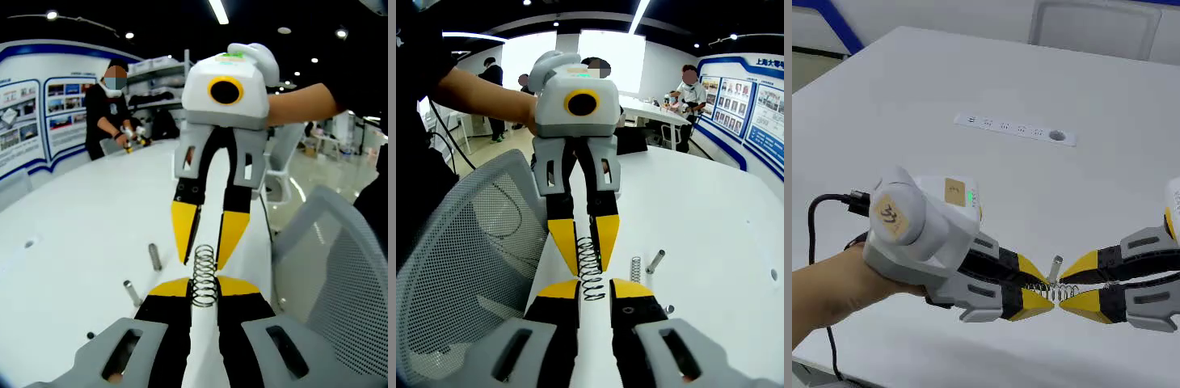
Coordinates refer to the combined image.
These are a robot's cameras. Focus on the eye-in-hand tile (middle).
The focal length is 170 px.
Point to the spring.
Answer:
(589, 267)

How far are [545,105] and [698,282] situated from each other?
0.35m

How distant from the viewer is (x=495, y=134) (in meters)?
2.72

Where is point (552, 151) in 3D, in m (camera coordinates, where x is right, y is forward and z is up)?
(-0.035, 0.153, 0.040)

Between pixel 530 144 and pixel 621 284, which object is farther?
pixel 530 144

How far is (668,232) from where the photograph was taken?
1.118 feet

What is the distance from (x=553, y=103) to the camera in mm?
120

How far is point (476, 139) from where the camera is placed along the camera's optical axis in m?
3.04

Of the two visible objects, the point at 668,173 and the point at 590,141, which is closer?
the point at 590,141

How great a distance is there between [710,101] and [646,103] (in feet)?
5.50

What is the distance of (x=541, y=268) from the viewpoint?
260 mm

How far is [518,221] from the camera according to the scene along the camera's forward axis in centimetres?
29.9

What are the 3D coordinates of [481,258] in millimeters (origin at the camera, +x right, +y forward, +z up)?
(-172, 215, -99)

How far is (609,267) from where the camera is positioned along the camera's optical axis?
0.27 meters

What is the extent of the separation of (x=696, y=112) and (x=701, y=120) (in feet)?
5.07

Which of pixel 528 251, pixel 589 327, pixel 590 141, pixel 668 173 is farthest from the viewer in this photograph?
pixel 668 173

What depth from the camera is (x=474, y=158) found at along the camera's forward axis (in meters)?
2.29

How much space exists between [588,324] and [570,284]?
15.7cm
